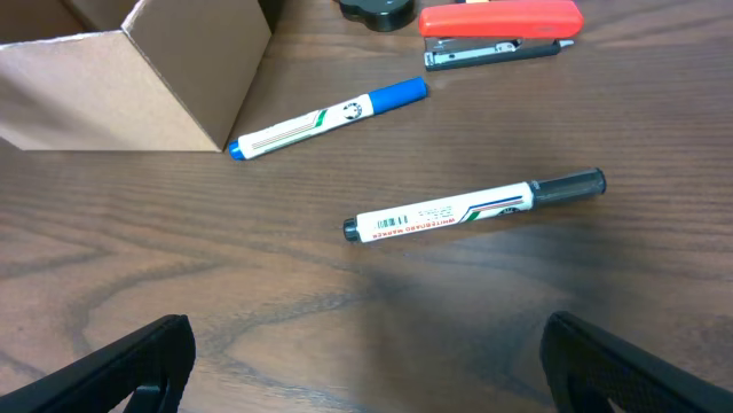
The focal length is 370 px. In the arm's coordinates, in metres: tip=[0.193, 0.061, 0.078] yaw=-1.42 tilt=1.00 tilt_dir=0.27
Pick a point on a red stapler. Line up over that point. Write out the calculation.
Red stapler: pixel (493, 32)
Where the gripper would land: (401, 384)
Gap right in the image: about 0.073 m
Gap up in the image: about 0.203 m
Image right, in the arm's axes = (cos(yaw), sin(yaw)) = (cos(-1.42), sin(-1.42)) = (0.150, -0.989)
Image up, in the arm's axes = (-sin(yaw), cos(yaw)) = (0.989, 0.150)
Move = gap right * image right + gap up * image up = 0.073 * (0.150, -0.989) + 0.203 * (0.989, 0.150) = (0.212, -0.042) m
Target = tip + move = (0.193, 0.061) + (0.212, -0.042) = (0.405, 0.019) m
Length of the move = sqrt(0.212^2 + (-0.042)^2) = 0.216 m
Lined up before the move (within 0.02 m)? 0.216 >= 0.02, so no
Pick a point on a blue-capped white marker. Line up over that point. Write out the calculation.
Blue-capped white marker: pixel (385, 99)
Where the gripper would land: (401, 384)
Gap right in the image: about 0.000 m
Gap up in the image: about 0.171 m
Image right, in the arm's axes = (cos(yaw), sin(yaw)) = (cos(-1.42), sin(-1.42)) = (0.150, -0.989)
Image up, in the arm's axes = (-sin(yaw), cos(yaw)) = (0.989, 0.150)
Move = gap right * image right + gap up * image up = 0.000 * (0.150, -0.989) + 0.171 * (0.989, 0.150) = (0.169, 0.026) m
Target = tip + move = (0.193, 0.061) + (0.169, 0.026) = (0.362, 0.087) m
Length of the move = sqrt(0.169^2 + 0.026^2) = 0.171 m
Lined up before the move (within 0.02 m)? 0.171 >= 0.02, so no
